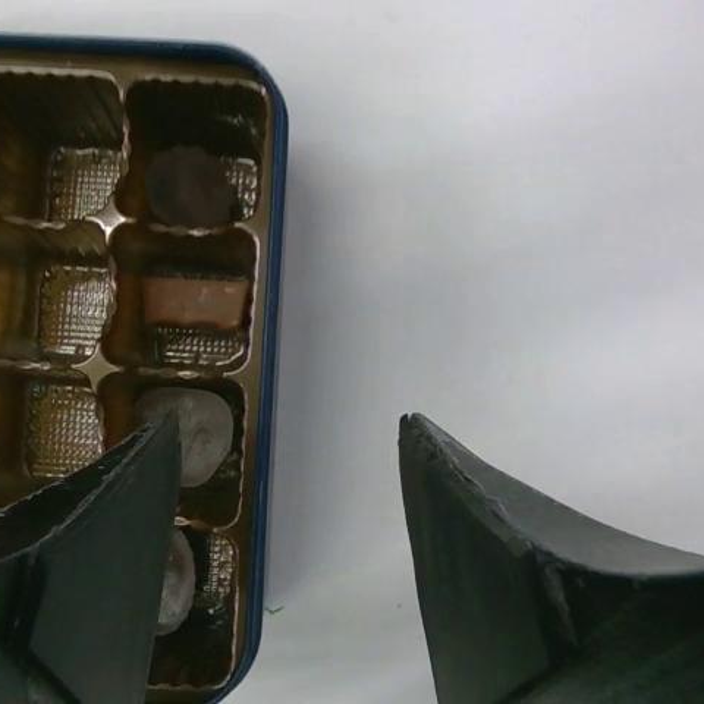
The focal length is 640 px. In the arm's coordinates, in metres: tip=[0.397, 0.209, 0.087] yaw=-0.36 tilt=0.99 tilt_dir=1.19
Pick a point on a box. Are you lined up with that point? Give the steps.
Box: at (270, 294)
Spot straight below the gripper: (281, 423)
Error right in the picture ≈ -0.005 m
Error up in the picture ≈ 0.036 m
Picture right, in the arm's axes = (cos(yaw), sin(yaw)) = (cos(-0.36), sin(-0.36)) = (0.936, -0.352)
Picture up, in the arm's axes = (-sin(yaw), cos(yaw)) = (0.352, 0.936)
Move = error right × picture right + error up × picture up = -0.005 × (0.936, -0.352) + 0.036 × (0.352, 0.936) = (0.008, 0.035) m
Goal = tip + move = (0.397, 0.209) + (0.008, 0.035) = (0.405, 0.244) m
Distance to move = √(0.008² + 0.035²) = 0.036 m
Lined up (within 0.02 m)? 0.036 ≥ 0.02, so no
